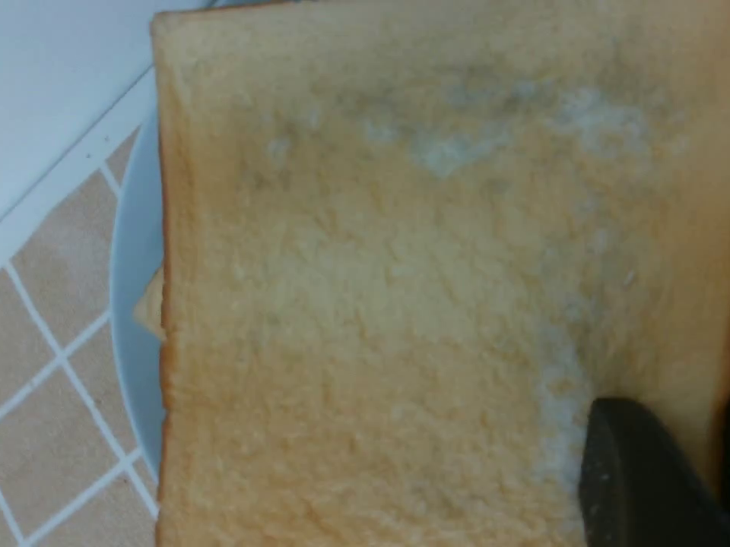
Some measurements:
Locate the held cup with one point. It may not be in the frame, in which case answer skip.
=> skip
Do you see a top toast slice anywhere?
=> Yep.
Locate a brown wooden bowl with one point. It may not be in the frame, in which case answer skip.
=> skip
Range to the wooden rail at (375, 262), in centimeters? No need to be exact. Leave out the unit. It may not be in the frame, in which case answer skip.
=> skip
